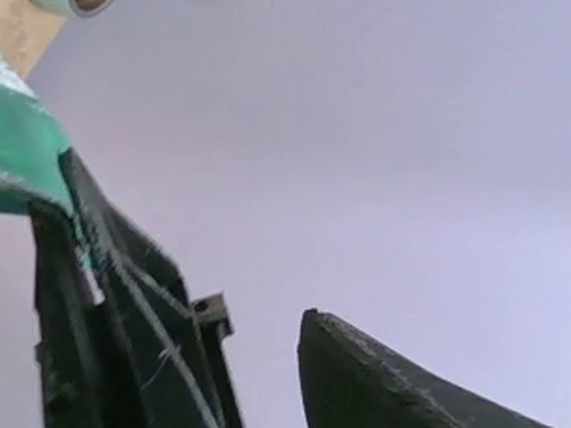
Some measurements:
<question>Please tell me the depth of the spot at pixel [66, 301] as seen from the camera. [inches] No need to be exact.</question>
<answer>roughly 10 in</answer>
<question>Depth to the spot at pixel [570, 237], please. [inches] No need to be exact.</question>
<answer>roughly 35 in</answer>
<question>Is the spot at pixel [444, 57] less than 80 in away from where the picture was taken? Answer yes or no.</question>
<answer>yes</answer>
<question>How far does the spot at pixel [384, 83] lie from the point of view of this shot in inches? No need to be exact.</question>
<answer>roughly 37 in</answer>
